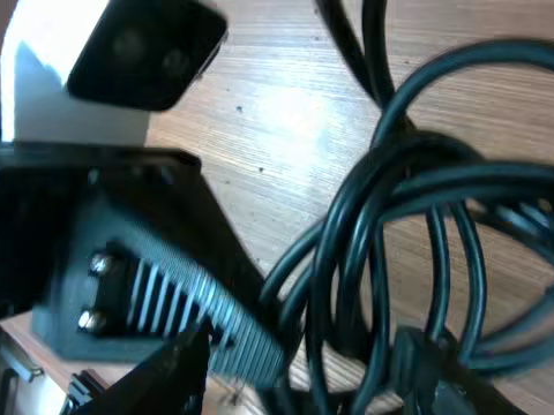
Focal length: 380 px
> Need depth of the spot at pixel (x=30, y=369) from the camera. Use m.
Approximately 2.008 m
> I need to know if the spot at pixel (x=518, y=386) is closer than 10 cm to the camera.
No
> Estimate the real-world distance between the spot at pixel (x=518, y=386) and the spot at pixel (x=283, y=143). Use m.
Approximately 0.301 m
